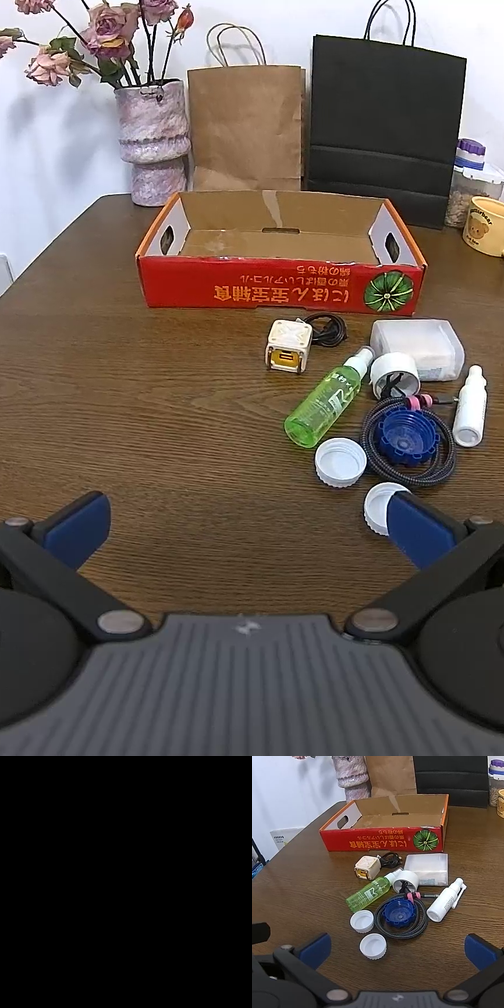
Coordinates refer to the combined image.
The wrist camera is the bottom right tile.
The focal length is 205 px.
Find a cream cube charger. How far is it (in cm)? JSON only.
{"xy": [366, 867], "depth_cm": 42.3}
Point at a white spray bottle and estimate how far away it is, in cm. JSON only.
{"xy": [444, 901], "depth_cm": 33.3}
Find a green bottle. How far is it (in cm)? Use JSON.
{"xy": [369, 894], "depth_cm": 37.1}
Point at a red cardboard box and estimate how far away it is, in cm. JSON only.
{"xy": [381, 843], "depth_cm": 49.6}
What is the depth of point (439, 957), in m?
0.29
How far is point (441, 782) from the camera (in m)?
0.63
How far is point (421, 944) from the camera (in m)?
0.31
